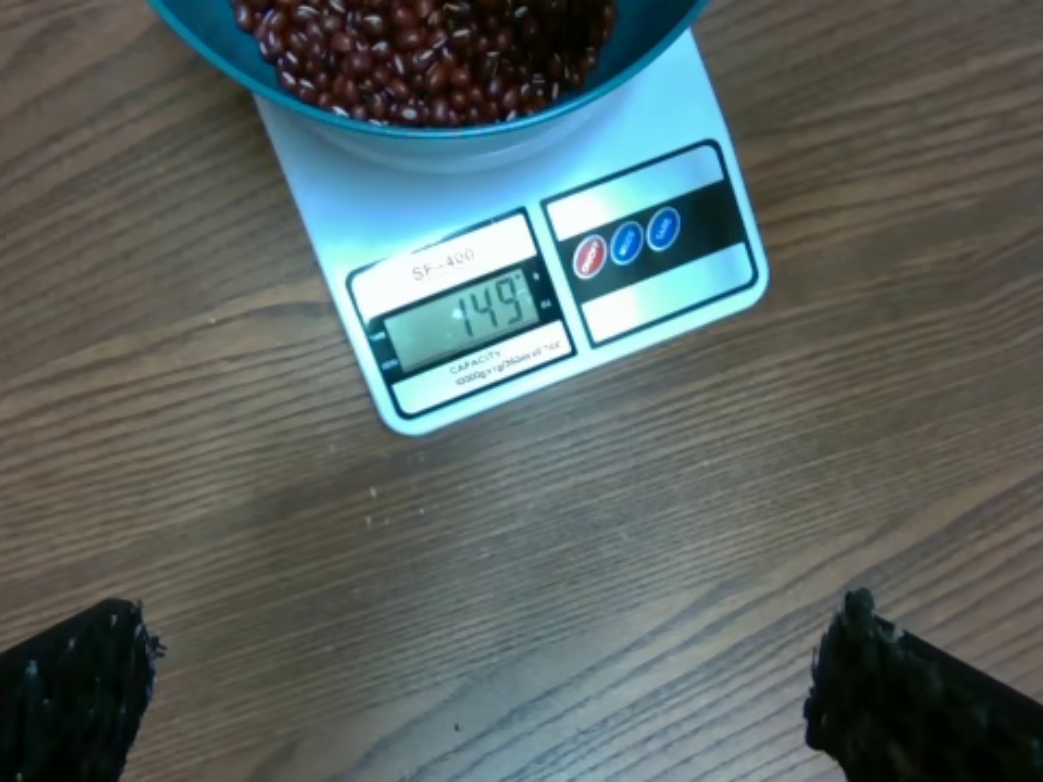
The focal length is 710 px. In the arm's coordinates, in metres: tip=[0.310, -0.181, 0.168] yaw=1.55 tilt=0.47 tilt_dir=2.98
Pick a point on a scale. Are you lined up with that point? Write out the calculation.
Scale: at (524, 270)
Where the gripper would land: (459, 487)
Error right in the picture ≈ 0.022 m
Error up in the picture ≈ 0.079 m
Picture right, in the arm's axes = (cos(yaw), sin(yaw)) = (cos(1.55), sin(1.55)) = (0.021, 1.000)
Picture up, in the arm's axes = (-sin(yaw), cos(yaw)) = (-1.000, 0.021)
Move = error right × picture right + error up × picture up = 0.022 × (0.021, 1.000) + 0.079 × (-1.000, 0.021) = (-0.079, 0.024) m
Target = tip + move = (0.310, -0.181) + (-0.079, 0.024) = (0.231, -0.157) m
Length of the move = √((-0.079)² + 0.024²) = 0.083 m
Lined up (within 0.02 m)? 0.083 ≥ 0.02, so no
